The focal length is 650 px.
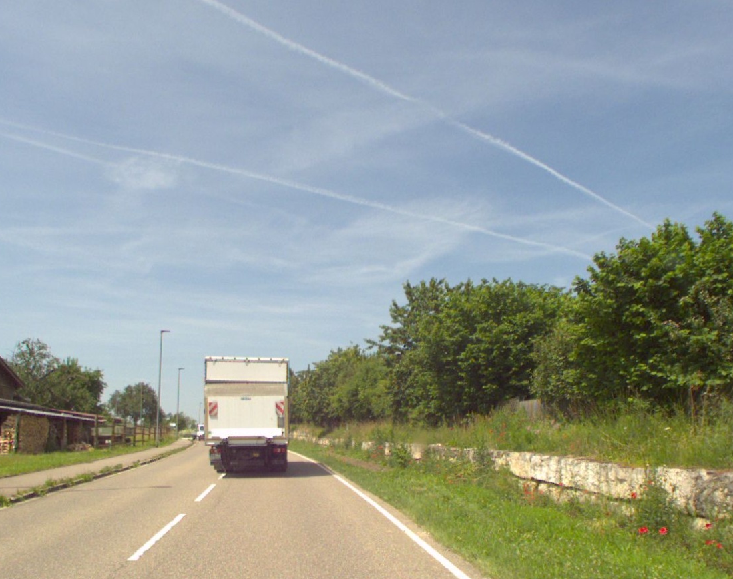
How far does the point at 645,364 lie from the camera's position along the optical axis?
41.9 ft

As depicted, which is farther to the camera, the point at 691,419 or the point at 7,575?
the point at 691,419

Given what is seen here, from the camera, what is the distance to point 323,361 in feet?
196

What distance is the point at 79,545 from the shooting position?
7.37 m

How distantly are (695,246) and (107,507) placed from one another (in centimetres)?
1227

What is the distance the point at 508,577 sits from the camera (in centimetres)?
613

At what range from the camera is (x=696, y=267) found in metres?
12.4

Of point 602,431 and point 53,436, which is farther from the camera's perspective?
point 53,436

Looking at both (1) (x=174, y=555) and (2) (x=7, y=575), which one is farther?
(1) (x=174, y=555)

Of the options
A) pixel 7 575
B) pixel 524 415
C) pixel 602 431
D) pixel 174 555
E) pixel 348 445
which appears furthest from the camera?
pixel 348 445

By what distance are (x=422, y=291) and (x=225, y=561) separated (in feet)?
93.7

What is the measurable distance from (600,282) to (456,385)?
454 inches

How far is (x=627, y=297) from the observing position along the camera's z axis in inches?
511

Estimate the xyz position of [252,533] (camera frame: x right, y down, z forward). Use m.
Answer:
(-1.60, 3.33, 8.45)

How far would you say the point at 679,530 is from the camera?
802 cm

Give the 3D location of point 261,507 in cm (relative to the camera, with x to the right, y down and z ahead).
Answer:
(-195, 395, 1131)

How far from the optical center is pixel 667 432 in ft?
35.0

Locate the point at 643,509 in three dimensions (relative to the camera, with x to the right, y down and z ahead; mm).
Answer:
(3678, 2932, 8802)

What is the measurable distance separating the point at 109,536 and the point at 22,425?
24407 millimetres

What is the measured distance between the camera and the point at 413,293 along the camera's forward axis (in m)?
34.7

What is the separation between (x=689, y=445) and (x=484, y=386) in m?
12.3

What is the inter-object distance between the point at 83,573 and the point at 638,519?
23.2 ft

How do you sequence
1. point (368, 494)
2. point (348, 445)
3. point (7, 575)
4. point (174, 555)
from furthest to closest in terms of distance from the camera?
point (348, 445) → point (368, 494) → point (174, 555) → point (7, 575)
